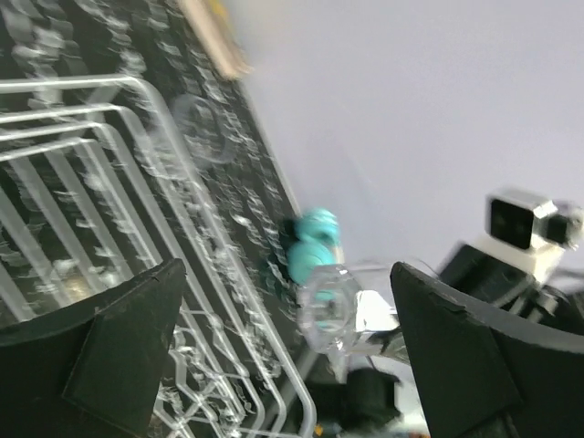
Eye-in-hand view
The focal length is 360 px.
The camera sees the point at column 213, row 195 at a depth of 53.8 cm.
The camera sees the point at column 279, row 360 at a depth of 56.2 cm.
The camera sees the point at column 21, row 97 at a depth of 34.0 cm.
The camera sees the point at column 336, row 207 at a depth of 78.9 cm.
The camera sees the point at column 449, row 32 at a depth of 59.9 cm.
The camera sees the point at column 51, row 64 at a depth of 37.4 cm.
